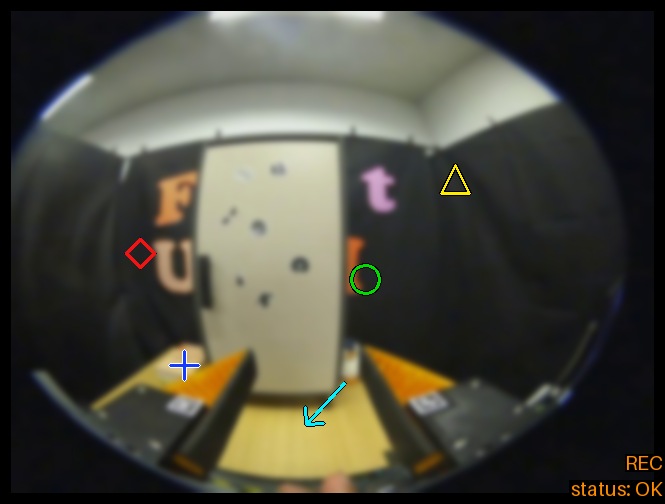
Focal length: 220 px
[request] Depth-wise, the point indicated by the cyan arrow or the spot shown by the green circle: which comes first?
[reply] the point indicated by the cyan arrow
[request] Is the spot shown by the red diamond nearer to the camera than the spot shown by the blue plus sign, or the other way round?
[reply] the spot shown by the blue plus sign
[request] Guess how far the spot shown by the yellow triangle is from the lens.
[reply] about 37.4 in
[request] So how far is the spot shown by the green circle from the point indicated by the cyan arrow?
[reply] about 32.6 in
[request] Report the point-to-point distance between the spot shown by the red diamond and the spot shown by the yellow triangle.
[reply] about 69.0 in
